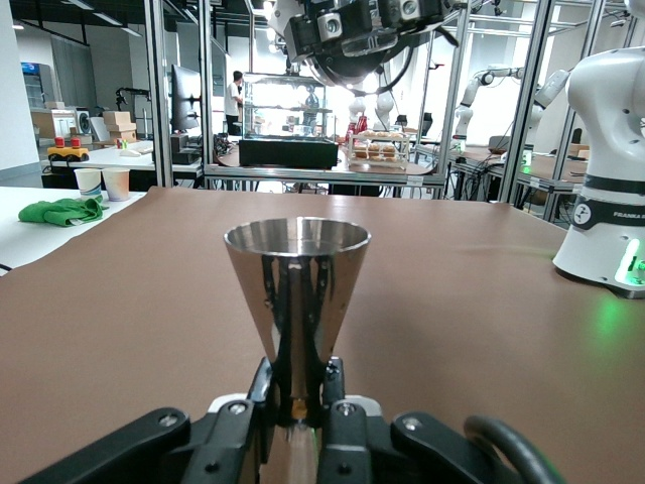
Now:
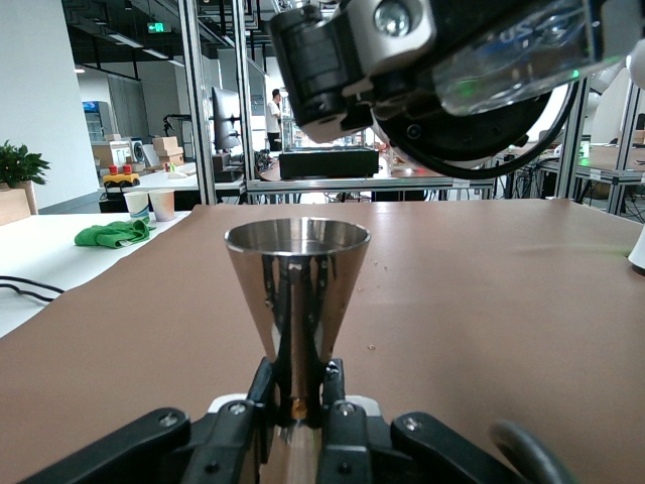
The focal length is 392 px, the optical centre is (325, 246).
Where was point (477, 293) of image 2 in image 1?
[422, 287]
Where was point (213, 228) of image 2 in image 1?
[170, 211]
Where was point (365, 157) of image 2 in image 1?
[325, 150]
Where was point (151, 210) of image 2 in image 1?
[104, 188]
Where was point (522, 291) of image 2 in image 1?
[462, 287]
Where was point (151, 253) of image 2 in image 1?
[105, 234]
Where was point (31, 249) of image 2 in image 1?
out of view
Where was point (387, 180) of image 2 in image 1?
[345, 174]
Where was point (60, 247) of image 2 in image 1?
[3, 222]
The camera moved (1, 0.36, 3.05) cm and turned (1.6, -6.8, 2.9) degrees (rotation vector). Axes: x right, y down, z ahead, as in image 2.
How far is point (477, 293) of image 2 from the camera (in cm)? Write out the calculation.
In image 1: (422, 287)
Lens distortion: small
With the camera's turn undone = (422, 287) rotated by (-1.6, 6.8, -2.9) degrees = (476, 294)
Disparity in x = 476 − 477 = -1 px, too small to triangulate
Estimated depth ≈ 59.2 cm
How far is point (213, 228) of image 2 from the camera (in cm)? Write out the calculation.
In image 1: (170, 211)
Lens distortion: small
With the camera's turn undone = (170, 211) rotated by (-1.6, 6.8, -2.9) degrees = (221, 230)
Disparity in x = 221 − 213 = 8 px, too small to triangulate
Estimated depth ≈ 101.6 cm
